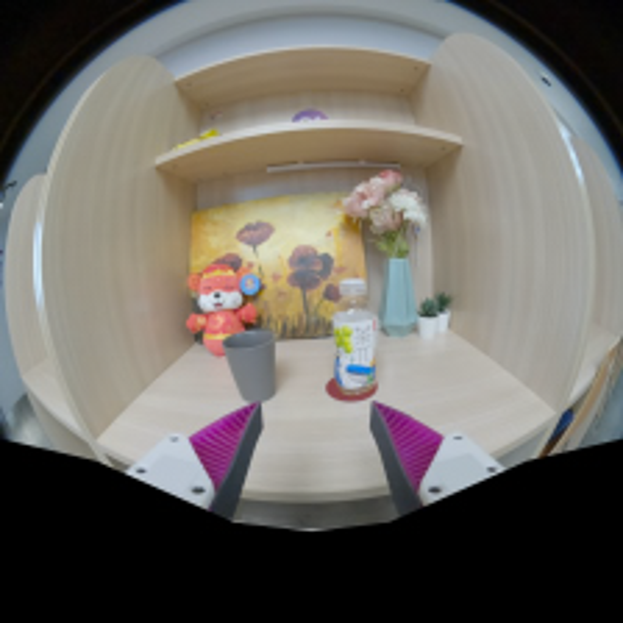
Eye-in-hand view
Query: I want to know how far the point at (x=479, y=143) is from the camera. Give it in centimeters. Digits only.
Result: 31.9
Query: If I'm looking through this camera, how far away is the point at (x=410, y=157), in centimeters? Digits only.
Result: 54.1
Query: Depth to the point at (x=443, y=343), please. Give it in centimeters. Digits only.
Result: 53.8
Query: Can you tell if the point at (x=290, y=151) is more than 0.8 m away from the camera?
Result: no
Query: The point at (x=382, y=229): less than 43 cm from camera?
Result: no
